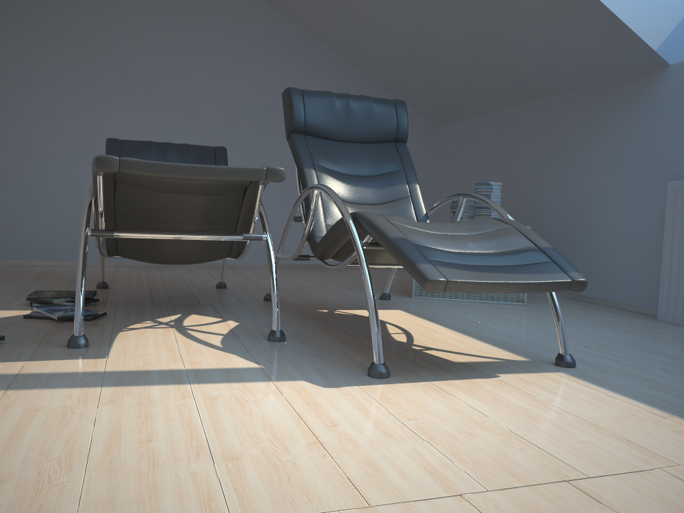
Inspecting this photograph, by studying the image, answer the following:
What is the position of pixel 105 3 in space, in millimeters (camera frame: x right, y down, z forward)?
(-2039, -2189, 5115)

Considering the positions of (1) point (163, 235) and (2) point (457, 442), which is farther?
(1) point (163, 235)

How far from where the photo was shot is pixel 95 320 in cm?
275

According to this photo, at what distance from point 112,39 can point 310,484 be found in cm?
502

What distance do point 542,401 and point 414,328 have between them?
3.67 feet

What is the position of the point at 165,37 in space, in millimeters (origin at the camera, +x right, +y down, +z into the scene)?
(-1574, -1962, 5296)

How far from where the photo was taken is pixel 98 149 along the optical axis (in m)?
5.19

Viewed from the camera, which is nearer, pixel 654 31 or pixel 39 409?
pixel 39 409

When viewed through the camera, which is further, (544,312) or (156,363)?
(544,312)

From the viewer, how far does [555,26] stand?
147 inches

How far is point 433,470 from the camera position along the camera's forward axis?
1.25 meters

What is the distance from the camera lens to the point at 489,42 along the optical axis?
426 centimetres

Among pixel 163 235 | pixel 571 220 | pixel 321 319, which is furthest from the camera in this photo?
pixel 571 220

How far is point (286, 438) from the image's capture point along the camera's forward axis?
139 centimetres

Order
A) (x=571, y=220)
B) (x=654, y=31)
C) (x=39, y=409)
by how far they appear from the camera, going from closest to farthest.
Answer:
(x=39, y=409) < (x=654, y=31) < (x=571, y=220)

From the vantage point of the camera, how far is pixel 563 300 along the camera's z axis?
418 cm

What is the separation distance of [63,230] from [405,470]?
15.4ft

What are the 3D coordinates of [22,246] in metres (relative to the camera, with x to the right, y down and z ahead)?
(-2.72, -0.08, 5.05)

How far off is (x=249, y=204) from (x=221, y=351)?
0.77 m

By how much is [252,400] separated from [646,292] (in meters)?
2.92

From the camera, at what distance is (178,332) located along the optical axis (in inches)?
100

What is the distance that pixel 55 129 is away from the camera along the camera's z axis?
506cm

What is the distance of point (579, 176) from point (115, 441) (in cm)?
377
